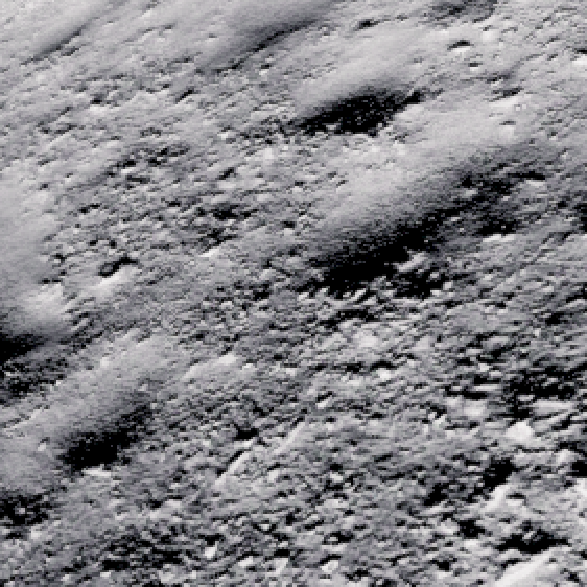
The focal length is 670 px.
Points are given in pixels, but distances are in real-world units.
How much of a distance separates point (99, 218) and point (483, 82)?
2145 millimetres

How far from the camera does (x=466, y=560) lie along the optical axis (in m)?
1.76

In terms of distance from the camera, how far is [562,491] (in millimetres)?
1776

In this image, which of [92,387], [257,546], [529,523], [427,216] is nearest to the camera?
[529,523]

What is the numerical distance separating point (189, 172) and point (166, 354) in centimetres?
126

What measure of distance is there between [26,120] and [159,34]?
110 centimetres

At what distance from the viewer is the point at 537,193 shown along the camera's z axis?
105 inches

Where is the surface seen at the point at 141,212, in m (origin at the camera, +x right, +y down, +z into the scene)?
(-0.78, -0.39, 3.84)

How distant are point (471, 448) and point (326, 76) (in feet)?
8.23

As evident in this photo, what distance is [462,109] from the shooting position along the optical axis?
3220mm

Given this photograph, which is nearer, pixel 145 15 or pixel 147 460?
pixel 147 460

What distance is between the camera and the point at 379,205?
305 cm

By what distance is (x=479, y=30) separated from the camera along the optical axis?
3555 mm

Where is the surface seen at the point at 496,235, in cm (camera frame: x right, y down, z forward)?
(79, -21, 261)

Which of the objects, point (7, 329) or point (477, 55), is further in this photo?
point (7, 329)

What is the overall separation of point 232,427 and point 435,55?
86.6 inches

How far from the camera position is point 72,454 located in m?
2.81

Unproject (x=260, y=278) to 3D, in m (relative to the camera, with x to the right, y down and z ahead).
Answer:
(-0.13, -0.04, 3.06)

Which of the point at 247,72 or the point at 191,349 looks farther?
the point at 247,72

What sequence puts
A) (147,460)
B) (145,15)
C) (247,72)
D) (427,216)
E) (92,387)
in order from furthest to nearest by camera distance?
(145,15), (247,72), (92,387), (427,216), (147,460)

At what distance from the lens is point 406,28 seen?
3856 millimetres

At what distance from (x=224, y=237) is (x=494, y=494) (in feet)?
6.44

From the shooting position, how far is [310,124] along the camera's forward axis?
3.68 m
